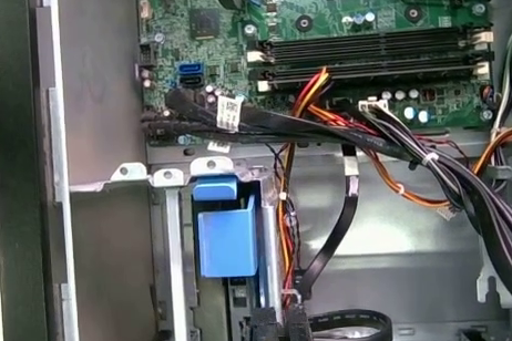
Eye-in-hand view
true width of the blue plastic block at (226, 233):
2.2 centimeters.
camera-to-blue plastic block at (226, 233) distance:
17.4 centimeters.
